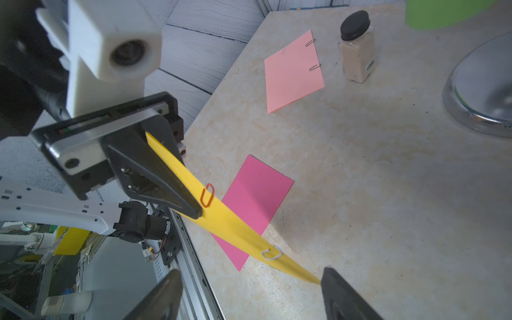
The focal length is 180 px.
1. Find the distance between the jar and the camera. Report lengths in mm.
295 millimeters
2. To aim at the jar, where should the TCP go, across and up or down? Report lengths in mm.
168 millimeters right, 125 millimeters up
